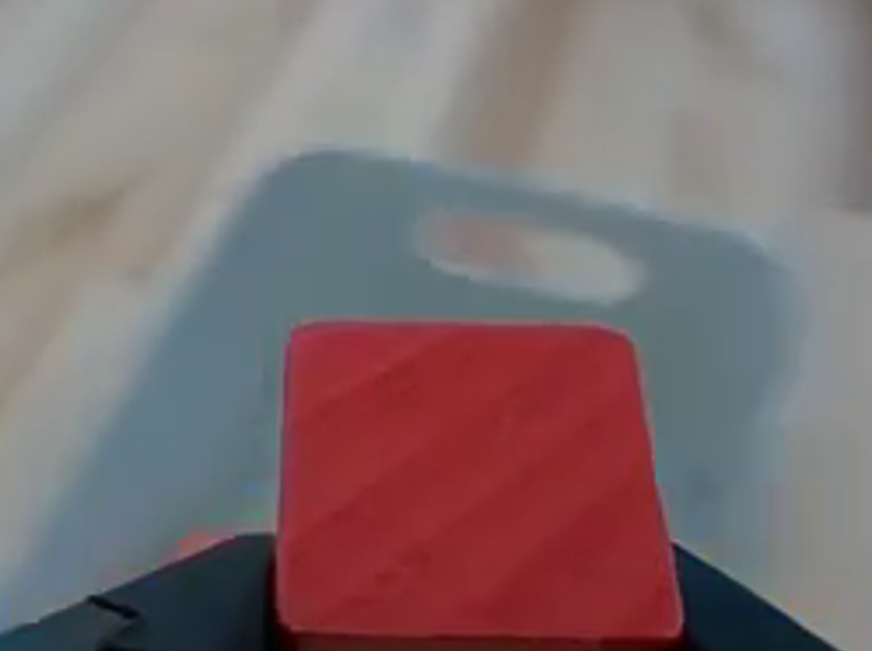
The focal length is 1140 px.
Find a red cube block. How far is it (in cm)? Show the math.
Location: (478, 575)
Opposite edges: (278, 549), (667, 549)
Apparent span = 667 − 278 = 389 px
Real span ≈ 3.0 cm
Depth = focal length × real span ÷ apparent span = 1140 × 3.0 ÷ 389 = 8.8 cm
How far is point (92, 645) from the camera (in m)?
0.07
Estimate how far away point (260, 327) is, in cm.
29.3
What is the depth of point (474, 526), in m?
0.09
